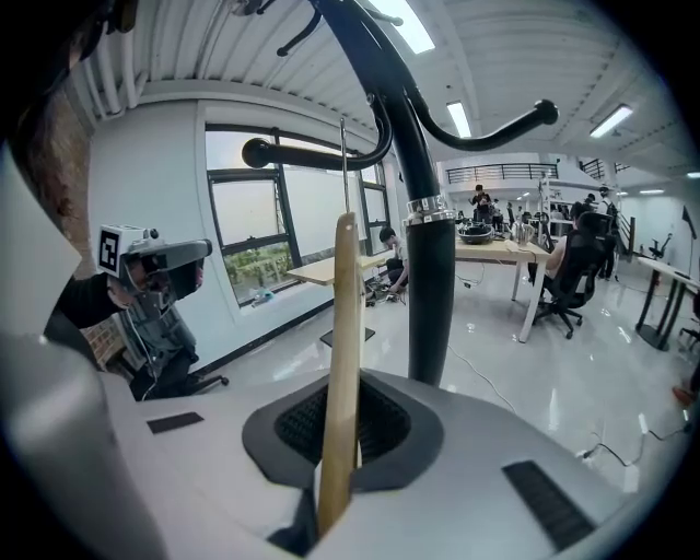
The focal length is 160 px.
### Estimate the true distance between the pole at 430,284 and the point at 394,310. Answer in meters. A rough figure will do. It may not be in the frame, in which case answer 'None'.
1.9

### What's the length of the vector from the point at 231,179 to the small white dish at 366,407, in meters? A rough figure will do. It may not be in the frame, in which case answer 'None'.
None

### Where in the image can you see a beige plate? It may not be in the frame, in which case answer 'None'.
None

